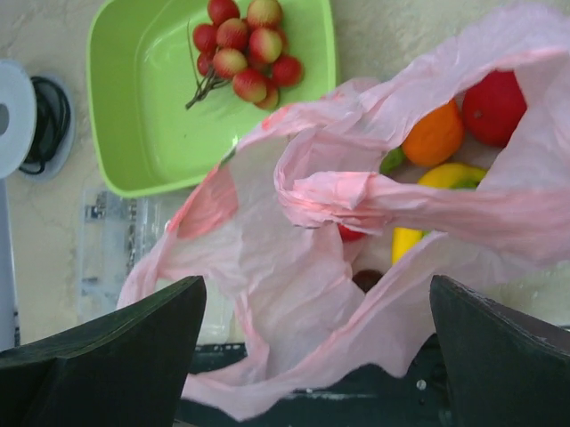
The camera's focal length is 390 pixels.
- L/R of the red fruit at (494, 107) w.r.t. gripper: Right.
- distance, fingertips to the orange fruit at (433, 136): 24.5 cm.
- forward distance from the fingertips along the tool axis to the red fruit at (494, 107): 20.6 cm.
